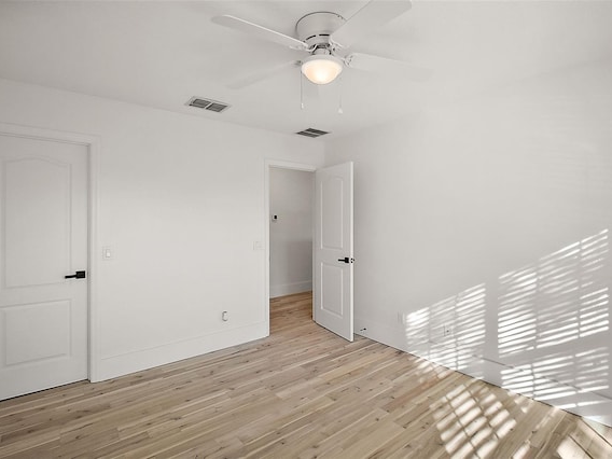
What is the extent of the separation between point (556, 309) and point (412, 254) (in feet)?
4.31

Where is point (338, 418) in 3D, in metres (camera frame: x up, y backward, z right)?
(-1.38, -2.32, 0.24)

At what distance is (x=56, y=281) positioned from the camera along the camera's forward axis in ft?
9.12

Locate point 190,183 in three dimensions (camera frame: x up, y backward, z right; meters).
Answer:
(0.49, -3.39, -1.23)

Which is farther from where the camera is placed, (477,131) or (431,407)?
(477,131)

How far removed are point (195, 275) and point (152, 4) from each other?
246cm

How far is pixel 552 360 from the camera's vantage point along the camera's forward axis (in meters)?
2.46

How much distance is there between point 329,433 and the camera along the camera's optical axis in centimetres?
216

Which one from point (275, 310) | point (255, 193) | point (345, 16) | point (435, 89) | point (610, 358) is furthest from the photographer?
point (275, 310)

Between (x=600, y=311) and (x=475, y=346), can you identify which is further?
(x=475, y=346)

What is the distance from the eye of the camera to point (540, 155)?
8.27 ft

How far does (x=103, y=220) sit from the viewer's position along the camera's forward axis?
2927mm

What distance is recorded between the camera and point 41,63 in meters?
2.27

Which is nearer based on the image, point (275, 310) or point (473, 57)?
point (473, 57)

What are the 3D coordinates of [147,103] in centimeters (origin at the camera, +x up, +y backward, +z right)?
(120, -306, -151)

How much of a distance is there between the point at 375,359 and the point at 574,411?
1585mm

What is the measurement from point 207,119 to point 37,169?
158cm

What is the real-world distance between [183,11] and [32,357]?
292 cm

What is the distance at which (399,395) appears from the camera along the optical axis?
2614mm

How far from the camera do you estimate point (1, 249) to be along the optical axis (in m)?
2.55

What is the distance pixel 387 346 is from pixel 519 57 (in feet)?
9.71

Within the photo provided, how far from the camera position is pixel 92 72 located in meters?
2.42

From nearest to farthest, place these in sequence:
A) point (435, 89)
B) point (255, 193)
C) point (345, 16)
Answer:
point (345, 16), point (435, 89), point (255, 193)
